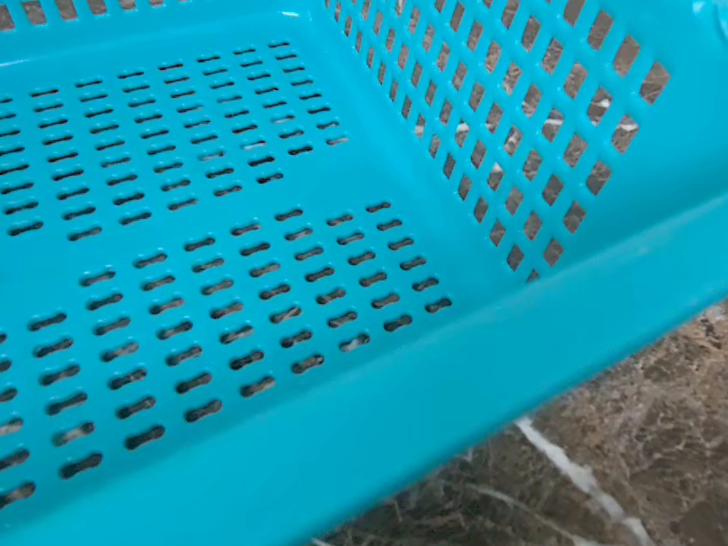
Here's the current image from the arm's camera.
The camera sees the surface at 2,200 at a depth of 21.4 cm.
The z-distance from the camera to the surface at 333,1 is 25.5 cm.
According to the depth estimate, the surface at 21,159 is 22.4 cm from the camera.
